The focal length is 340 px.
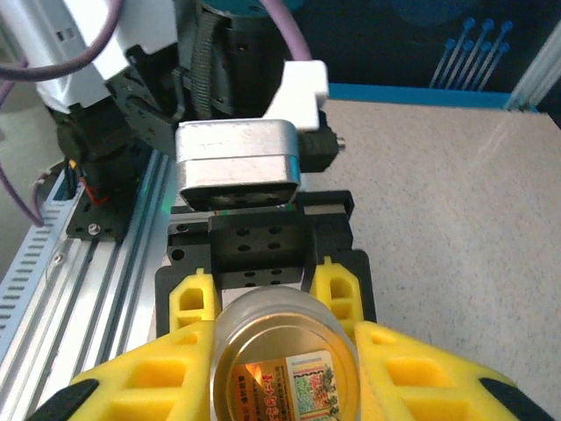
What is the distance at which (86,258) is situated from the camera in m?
0.412

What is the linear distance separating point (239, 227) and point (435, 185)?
1.502 feet

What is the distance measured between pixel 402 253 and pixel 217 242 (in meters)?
0.344

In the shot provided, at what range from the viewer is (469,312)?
411 millimetres

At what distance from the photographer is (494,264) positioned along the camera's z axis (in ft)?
1.495

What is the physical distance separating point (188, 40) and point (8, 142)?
49.8cm

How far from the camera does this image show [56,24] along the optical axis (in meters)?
0.297

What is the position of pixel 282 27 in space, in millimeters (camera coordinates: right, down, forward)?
(0, -76, 140)

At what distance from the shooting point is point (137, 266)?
1.363 feet

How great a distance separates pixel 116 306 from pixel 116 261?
0.058 meters

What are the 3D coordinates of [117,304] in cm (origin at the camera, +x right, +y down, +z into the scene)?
(-18.4, 10.2, 38.3)

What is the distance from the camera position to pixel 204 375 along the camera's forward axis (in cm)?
6.7

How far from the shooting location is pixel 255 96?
0.626 ft

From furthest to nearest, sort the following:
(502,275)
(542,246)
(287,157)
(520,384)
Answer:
(542,246) → (502,275) → (520,384) → (287,157)

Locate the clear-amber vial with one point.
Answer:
[285, 355]

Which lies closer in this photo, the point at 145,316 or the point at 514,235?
the point at 145,316

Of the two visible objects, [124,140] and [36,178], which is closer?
[124,140]

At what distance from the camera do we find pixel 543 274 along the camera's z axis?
452 mm
